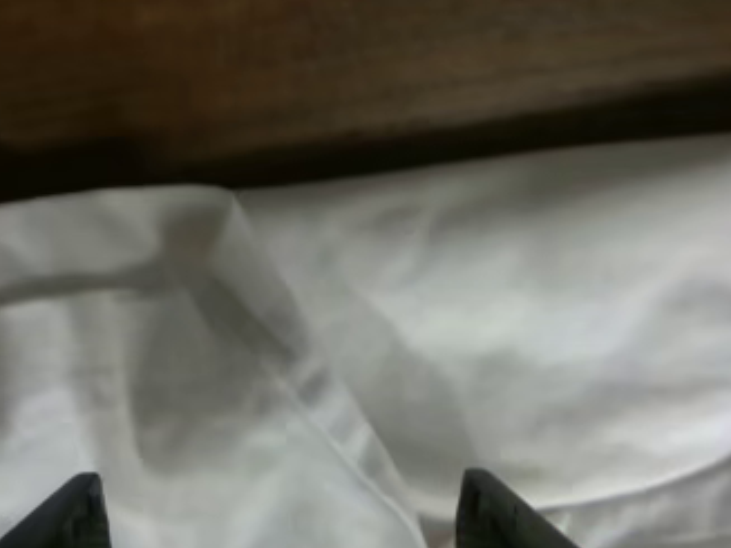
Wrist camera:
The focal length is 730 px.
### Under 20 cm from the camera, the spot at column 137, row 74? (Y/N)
Y

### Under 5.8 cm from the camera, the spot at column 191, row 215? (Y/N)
N

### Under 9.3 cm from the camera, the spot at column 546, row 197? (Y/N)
N

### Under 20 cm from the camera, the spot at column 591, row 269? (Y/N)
Y

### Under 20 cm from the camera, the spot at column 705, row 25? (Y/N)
Y

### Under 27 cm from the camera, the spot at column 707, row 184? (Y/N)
Y

